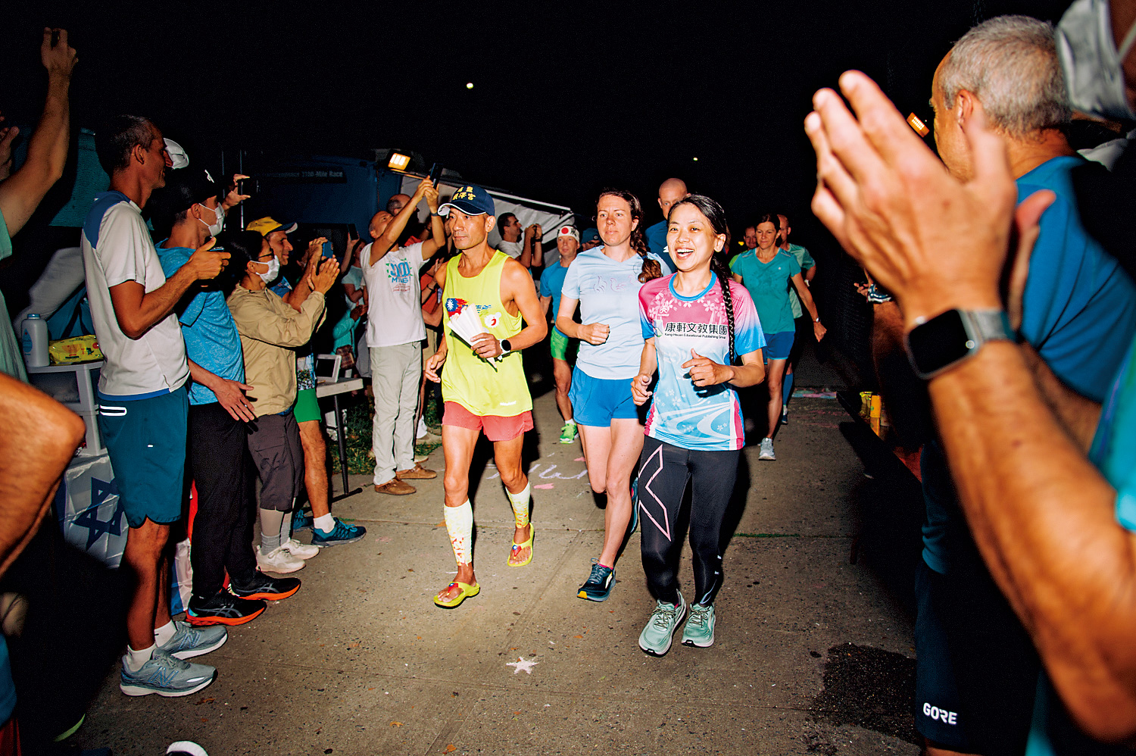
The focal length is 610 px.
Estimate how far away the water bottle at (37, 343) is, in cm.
382.0
